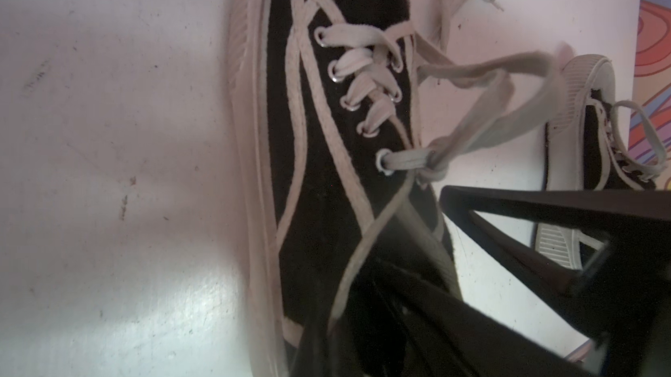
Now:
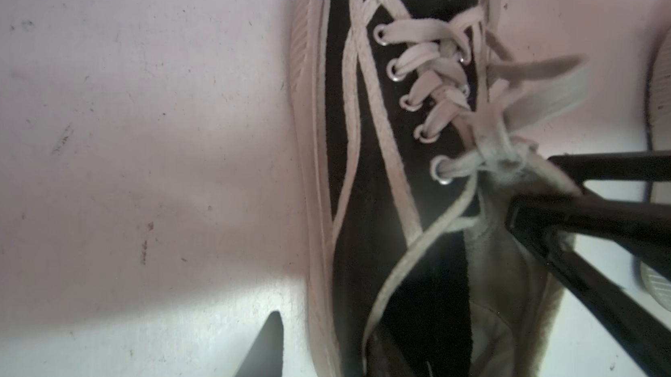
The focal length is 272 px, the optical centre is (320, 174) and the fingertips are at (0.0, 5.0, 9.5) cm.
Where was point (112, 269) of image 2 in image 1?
[87, 223]
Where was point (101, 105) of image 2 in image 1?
[86, 45]
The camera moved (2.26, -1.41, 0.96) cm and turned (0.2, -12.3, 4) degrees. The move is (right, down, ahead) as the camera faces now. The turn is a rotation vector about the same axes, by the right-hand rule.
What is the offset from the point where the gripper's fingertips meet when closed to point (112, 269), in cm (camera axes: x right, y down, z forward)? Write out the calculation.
In image 1: (87, 223)
Lens distortion: small
With the camera's turn undone = (87, 223) rotated by (-0.2, 12.3, -4) degrees = (177, 229)
Shift in x = 177 − 112 = 65 px
Pixels from centre = 177 − 320 = -143 px
Depth = (focal length × move right − pixels from centre × move ahead) / shift = (272 × 2.26 − (-143) × 0.96) / 65 = (614.72 − (-137.28)) / 65 = 752 / 65 = 11.6 cm
Right of the camera ≈ -8.9 cm
Down from the camera ≈ 3.8 cm
Offset = (right, down, depth) − fingertips = (-8.9, 3.8, 11.6) − (0.0, 5.0, 9.5) = (-8.9, -1.2, 2.1) cm
If I closed now, would that point be between the fingertips? no
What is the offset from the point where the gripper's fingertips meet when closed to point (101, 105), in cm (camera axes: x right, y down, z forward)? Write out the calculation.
In image 1: (86, 45)
Lens distortion: small
With the camera's turn undone = (86, 45) rotated by (-0.2, 12.3, -4) degrees = (166, 77)
Shift in x = 166 − 101 = 65 px
Pixels from centre = 166 − 320 = -154 px
Depth = (focal length × move right − pixels from centre × move ahead) / shift = (272 × 2.26 − (-154) × 0.96) / 65 = (614.72 − (-147.84)) / 65 = 762.56 / 65 = 11.7 cm
Right of the camera ≈ -9.5 cm
Down from the camera ≈ -2.8 cm
Offset = (right, down, depth) − fingertips = (-9.5, -2.8, 11.7) − (0.0, 5.0, 9.5) = (-9.5, -7.8, 2.2) cm
If I closed now, would that point be between the fingertips? no
